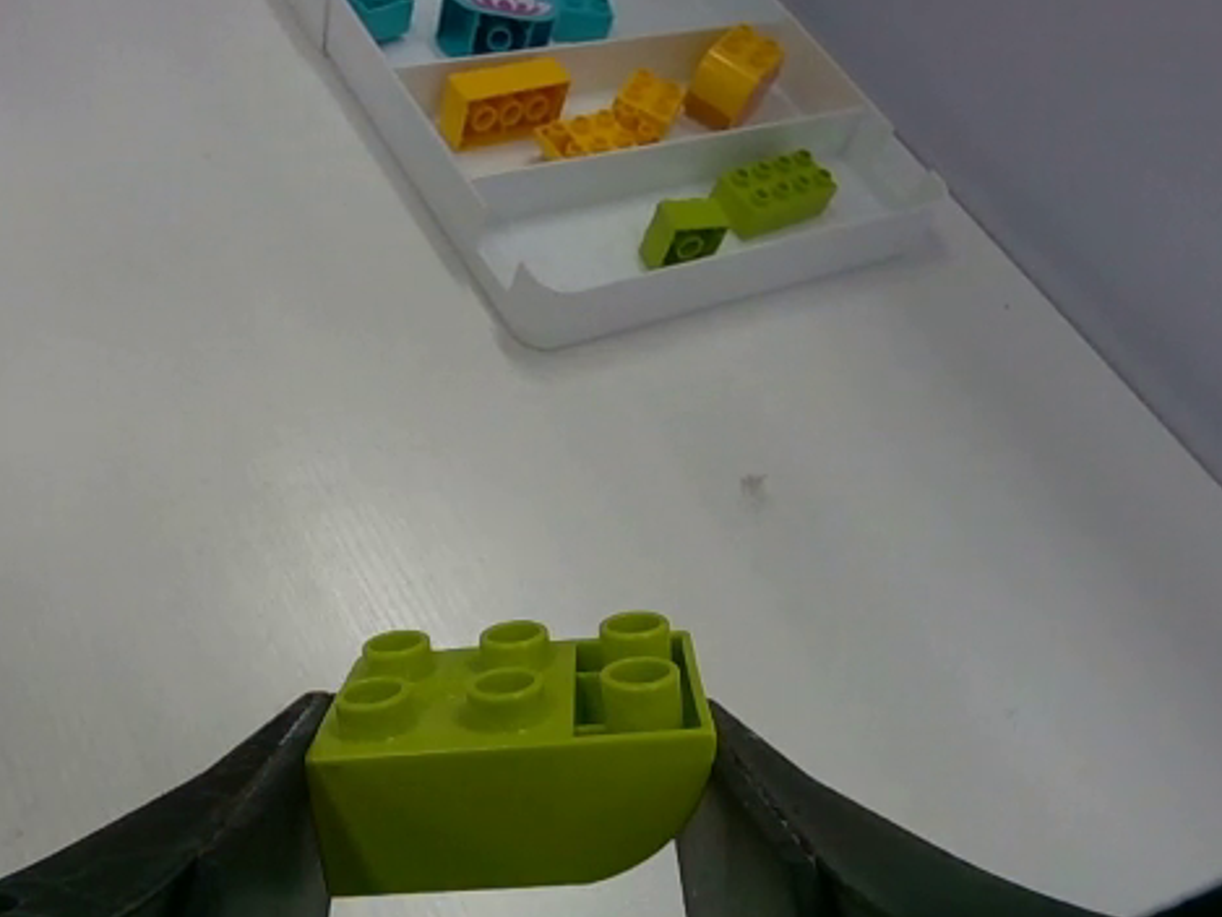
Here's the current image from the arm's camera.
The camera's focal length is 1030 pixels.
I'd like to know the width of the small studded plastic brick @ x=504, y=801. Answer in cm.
4.8 centimetres
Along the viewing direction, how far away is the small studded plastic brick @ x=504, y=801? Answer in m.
0.118 metres.
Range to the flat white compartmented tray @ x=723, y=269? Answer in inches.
It's about 19.0 inches away.
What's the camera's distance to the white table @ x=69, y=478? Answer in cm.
The white table @ x=69, y=478 sits about 37.7 centimetres away.
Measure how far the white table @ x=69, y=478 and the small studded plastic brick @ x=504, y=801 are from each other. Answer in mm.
Around 311 millimetres, point to point.
